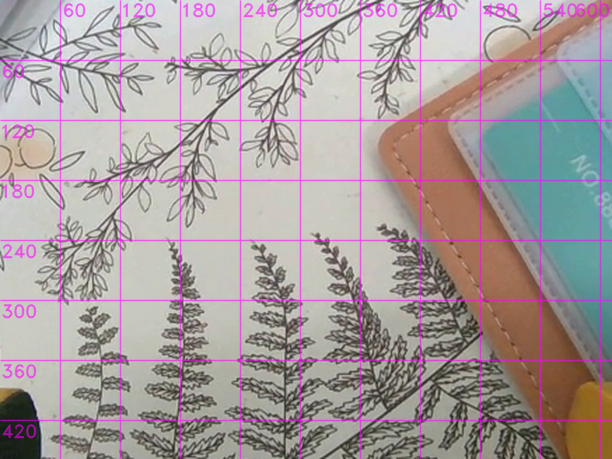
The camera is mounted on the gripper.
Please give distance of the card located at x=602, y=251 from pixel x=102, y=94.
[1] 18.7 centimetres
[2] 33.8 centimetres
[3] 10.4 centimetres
3
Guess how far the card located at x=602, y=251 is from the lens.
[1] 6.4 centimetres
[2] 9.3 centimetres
2
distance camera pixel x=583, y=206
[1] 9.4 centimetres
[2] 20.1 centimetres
1
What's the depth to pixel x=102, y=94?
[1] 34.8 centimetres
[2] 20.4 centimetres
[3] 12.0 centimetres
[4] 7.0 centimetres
3
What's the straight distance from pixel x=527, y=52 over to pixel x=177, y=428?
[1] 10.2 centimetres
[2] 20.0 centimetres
1
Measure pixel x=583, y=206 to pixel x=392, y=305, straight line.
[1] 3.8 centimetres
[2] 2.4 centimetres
1
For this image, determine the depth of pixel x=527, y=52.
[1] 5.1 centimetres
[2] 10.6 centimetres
2
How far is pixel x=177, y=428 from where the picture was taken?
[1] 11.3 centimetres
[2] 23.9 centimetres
1
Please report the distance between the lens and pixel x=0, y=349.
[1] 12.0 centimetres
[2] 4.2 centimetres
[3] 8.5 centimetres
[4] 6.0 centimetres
1
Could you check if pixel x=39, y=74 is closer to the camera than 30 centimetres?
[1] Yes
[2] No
1
